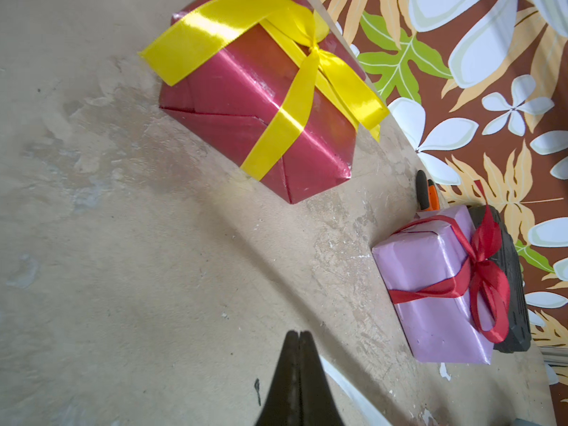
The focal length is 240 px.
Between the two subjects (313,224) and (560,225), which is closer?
(313,224)

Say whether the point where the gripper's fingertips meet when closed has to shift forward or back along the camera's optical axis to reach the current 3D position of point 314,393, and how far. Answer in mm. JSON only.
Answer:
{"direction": "back", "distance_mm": 31}

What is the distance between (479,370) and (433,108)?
17.35 inches

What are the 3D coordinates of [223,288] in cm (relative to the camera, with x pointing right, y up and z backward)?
(-4.2, -5.0, -17.5)

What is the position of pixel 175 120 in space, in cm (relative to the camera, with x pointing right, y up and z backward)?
(-8.1, 6.6, -18.9)

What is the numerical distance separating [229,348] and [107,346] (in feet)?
0.22

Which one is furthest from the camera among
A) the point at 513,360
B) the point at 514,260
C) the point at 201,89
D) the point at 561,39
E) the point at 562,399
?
the point at 562,399

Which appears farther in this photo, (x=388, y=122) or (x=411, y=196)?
(x=388, y=122)

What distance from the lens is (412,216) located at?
0.38 m

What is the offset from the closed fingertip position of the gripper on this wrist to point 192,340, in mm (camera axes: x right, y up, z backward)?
(-64, -25, -60)

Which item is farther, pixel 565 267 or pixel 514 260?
pixel 565 267

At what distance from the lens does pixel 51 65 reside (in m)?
0.15

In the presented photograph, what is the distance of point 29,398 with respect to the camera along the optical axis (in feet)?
0.38

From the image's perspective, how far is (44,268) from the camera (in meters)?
0.13

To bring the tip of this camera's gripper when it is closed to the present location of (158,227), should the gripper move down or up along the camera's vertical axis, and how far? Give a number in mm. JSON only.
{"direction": "up", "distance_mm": 41}

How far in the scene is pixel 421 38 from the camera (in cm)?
39.1

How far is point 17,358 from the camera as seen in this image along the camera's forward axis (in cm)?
11.6

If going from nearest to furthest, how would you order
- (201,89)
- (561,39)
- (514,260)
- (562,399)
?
(201,89), (561,39), (514,260), (562,399)

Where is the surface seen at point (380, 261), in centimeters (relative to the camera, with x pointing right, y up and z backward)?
(11.7, -5.4, -28.0)

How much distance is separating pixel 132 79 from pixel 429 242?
0.29 meters

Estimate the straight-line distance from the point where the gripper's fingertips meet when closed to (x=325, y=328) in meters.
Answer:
0.13

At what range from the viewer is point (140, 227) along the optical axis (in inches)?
6.16

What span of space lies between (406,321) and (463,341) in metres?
0.06

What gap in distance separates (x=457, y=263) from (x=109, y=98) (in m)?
0.33

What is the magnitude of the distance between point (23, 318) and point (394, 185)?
15.70 inches

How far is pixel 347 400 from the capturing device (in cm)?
20.8

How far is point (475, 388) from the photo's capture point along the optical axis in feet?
1.14
